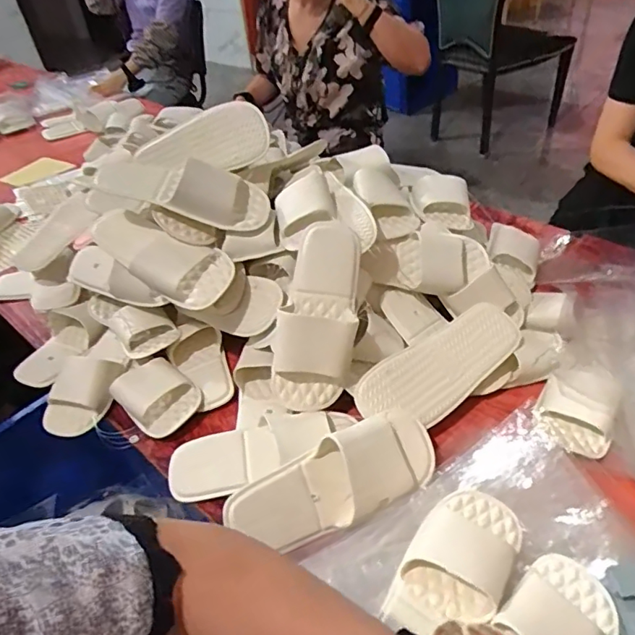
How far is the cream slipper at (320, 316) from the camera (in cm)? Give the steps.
Edges: (338, 220), (297, 411)
Physical span across the line of sight: about 28.6 cm
Span in the image = sqrt((338 - 297)^2 + (411 - 220)^2) = 195 px
Focal length: about 510 px
Distance = focal length * physical span / span in the image = 510 * 28.6 / 195 = 74.8 cm
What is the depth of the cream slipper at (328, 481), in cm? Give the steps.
Edges: (238, 531), (424, 427)
Physical span across the line of sight: about 26.2 cm
Span in the image = sqrt((424 - 238)^2 + (531 - 427)^2) = 213 px
Distance = focal length * physical span / span in the image = 510 * 26.2 / 213 = 62.7 cm
